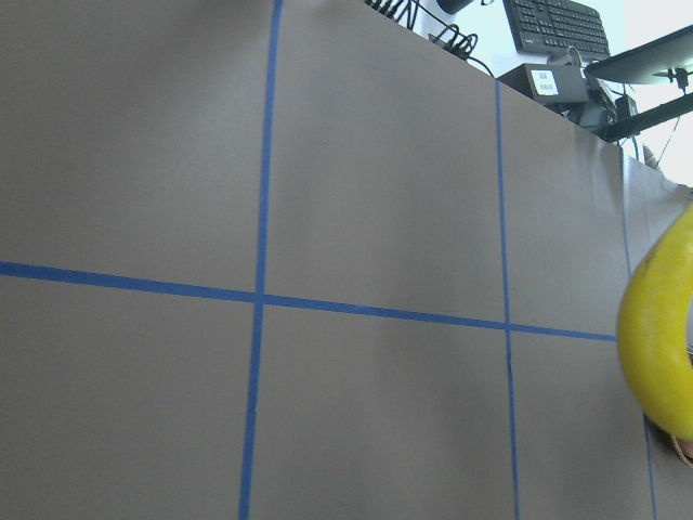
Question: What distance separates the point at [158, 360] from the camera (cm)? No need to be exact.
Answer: about 42 centimetres

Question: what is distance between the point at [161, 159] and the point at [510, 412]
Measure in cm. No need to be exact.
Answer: about 55 centimetres

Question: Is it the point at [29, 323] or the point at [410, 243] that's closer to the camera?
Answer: the point at [29, 323]

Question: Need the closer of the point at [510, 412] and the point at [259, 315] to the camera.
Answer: the point at [259, 315]

